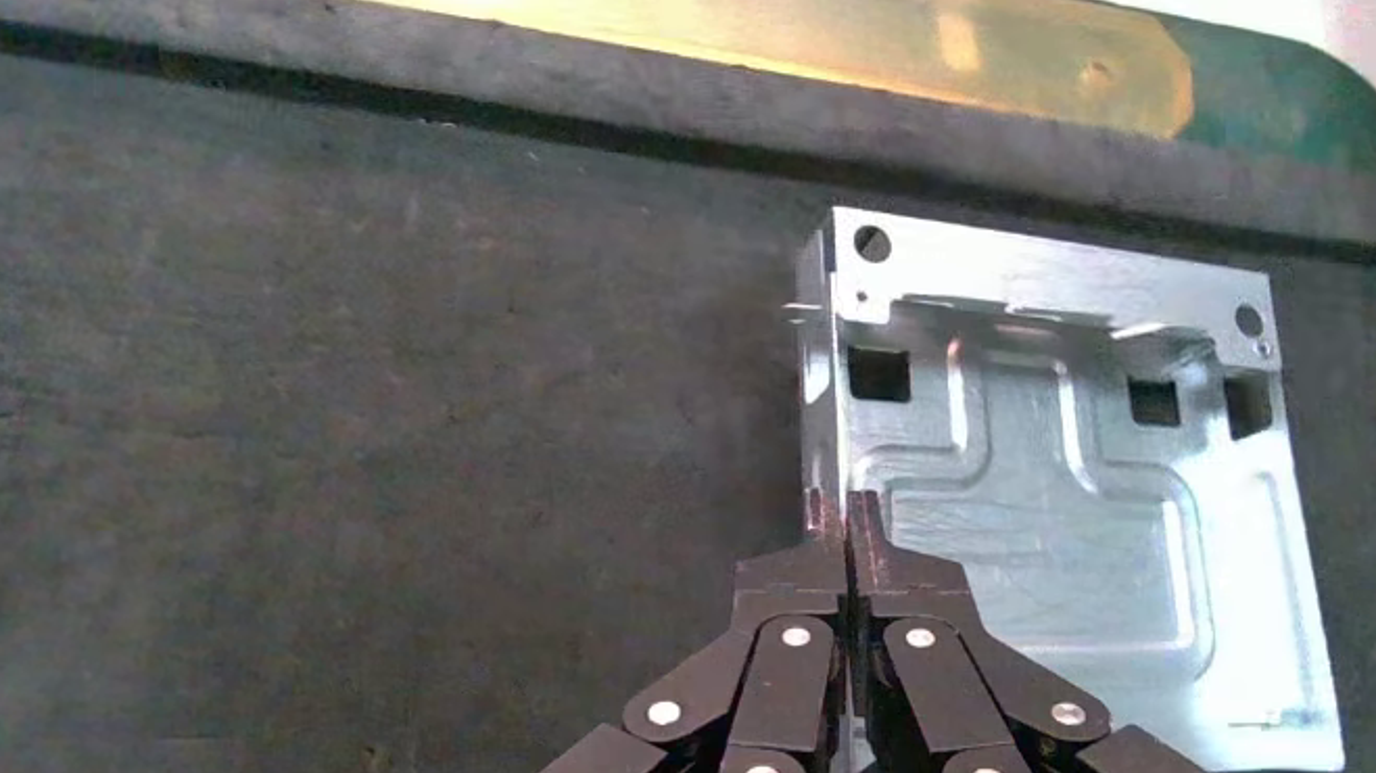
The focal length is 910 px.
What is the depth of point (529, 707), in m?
0.178
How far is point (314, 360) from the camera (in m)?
0.187
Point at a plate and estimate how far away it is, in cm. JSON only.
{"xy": [1093, 510], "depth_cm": 18.9}
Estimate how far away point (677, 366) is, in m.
0.202
